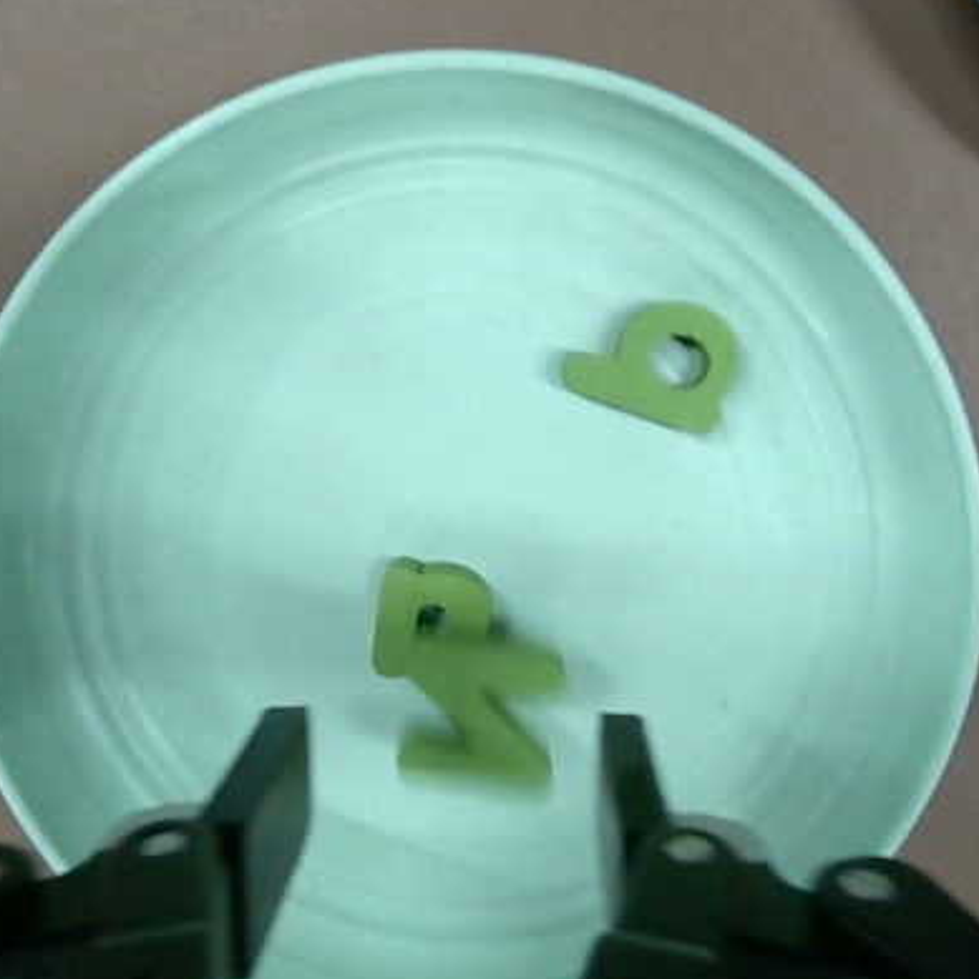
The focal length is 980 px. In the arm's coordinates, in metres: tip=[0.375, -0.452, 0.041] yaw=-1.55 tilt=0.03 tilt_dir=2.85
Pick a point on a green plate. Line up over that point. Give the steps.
Green plate: pixel (268, 376)
Spot straight below the gripper: (465, 705)
Offset right in the image ≈ -0.039 m
Offset up in the image ≈ 0.069 m
Image right, in the arm's axes = (cos(yaw), sin(yaw)) = (cos(-1.55), sin(-1.55)) = (0.021, -1.000)
Image up, in the arm's axes = (-sin(yaw), cos(yaw)) = (1.000, 0.021)
Move = offset right × image right + offset up × image up = -0.039 × (0.021, -1.000) + 0.069 × (1.000, 0.021) = (0.068, 0.040) m
Target = tip + move = (0.375, -0.452) + (0.068, 0.040) = (0.443, -0.412) m
Length of the move = √(0.068² + 0.040²) = 0.079 m
Lined up already (within 0.02 m)? 0.079 ≥ 0.02, so no
